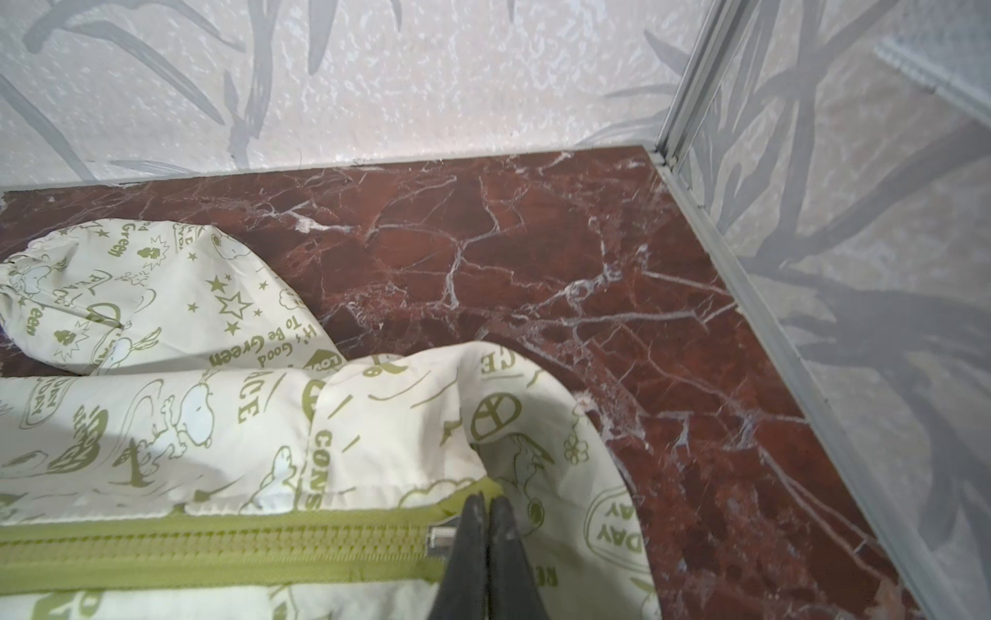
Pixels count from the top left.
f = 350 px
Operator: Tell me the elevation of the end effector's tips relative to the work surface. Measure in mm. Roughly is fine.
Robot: ~167 mm
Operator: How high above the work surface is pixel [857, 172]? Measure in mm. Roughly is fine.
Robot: ~91 mm
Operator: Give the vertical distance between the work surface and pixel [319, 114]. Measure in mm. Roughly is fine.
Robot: ~42 mm
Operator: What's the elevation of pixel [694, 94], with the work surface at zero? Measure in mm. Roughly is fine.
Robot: ~53 mm
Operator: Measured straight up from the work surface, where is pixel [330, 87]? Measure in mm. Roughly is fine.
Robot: ~71 mm
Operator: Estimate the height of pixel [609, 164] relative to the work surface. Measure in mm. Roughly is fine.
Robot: ~0 mm
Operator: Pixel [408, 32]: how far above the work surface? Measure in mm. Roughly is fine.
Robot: ~118 mm
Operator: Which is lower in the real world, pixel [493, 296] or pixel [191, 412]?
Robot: pixel [493, 296]
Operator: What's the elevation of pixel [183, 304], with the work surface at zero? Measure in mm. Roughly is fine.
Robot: ~50 mm
